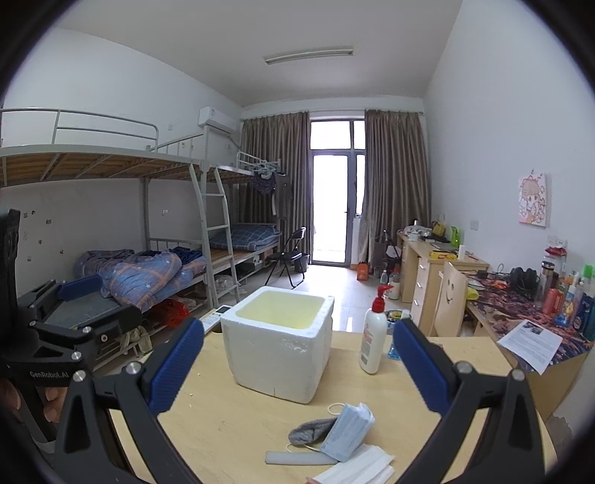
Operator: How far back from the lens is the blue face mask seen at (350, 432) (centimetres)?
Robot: About 24 centimetres from the camera.
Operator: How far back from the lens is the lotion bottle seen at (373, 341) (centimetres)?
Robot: About 42 centimetres from the camera.
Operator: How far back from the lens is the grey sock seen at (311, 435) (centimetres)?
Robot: About 26 centimetres from the camera.
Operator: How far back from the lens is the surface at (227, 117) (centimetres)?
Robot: About 322 centimetres from the camera.
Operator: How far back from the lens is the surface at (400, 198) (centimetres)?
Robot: About 331 centimetres from the camera.
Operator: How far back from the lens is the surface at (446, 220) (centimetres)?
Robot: About 244 centimetres from the camera.
